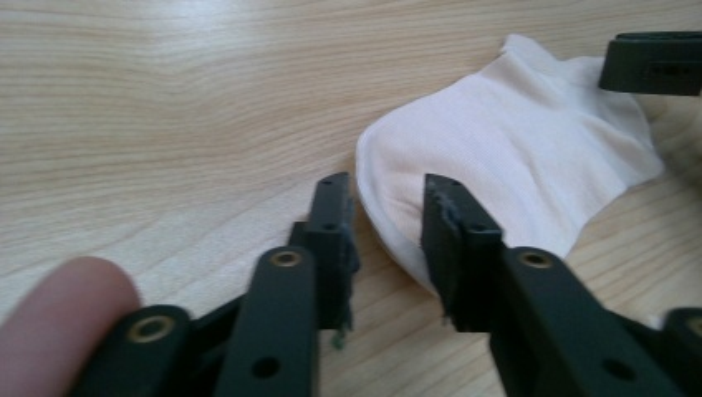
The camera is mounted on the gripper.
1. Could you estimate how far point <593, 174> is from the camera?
0.16 m
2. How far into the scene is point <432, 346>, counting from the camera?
0.11 m
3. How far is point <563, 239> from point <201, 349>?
0.13 m
